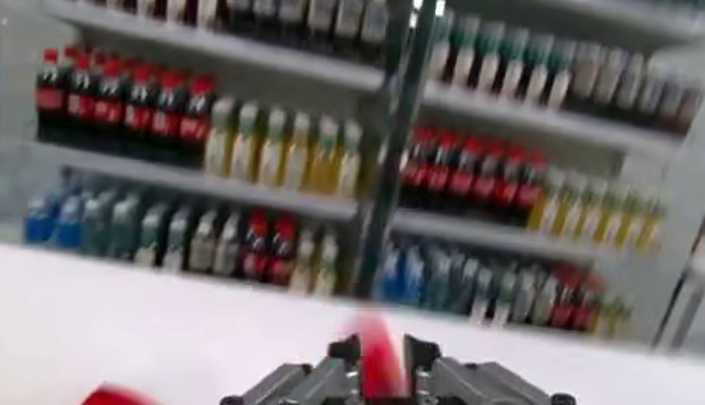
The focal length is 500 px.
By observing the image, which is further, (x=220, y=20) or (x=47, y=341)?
(x=220, y=20)

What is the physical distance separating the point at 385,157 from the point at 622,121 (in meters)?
0.76

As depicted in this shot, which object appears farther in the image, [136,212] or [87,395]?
[136,212]

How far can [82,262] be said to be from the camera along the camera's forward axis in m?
0.58

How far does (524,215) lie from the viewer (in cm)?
151.4

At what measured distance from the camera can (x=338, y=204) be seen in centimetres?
138.0

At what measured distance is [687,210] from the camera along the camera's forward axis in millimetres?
1503

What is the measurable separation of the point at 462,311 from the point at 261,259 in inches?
24.72

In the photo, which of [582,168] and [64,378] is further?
[582,168]

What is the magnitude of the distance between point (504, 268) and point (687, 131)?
0.68 metres

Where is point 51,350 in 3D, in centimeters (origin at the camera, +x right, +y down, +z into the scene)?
(-26.0, 12.8, 42.3)

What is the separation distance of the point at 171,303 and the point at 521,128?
147.0 centimetres

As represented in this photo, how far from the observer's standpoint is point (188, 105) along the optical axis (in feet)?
4.31

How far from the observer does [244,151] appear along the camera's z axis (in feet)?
4.43

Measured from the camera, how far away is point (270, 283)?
144.2 centimetres

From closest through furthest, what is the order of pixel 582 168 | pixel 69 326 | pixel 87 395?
pixel 87 395 → pixel 69 326 → pixel 582 168

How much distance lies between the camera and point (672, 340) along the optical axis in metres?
1.41

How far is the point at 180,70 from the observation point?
1569 mm

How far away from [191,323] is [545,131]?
1.54 m

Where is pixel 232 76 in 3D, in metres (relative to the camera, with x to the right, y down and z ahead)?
(-0.378, -0.392, 1.599)

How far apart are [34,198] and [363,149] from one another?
2.942ft

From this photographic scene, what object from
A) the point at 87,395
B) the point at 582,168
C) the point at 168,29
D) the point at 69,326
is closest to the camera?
the point at 87,395

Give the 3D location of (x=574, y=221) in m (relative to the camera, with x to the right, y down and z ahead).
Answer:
(0.666, 0.058, 1.503)
